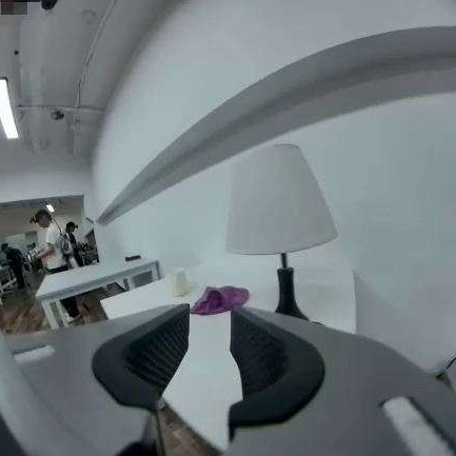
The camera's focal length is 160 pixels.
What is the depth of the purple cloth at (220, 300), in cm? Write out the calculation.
True span ≈ 14.7 cm
Edge pixels: (197, 302), (248, 298)
Span in pixels = √((248 − 197)² + (302 − 298)²) = 51 px
Depth = focal length × true span ÷ span in pixels = 160 × 14.7 ÷ 51 = 46.1 cm
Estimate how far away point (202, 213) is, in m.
0.915
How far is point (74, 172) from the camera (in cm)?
262.9
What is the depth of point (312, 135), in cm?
46.2
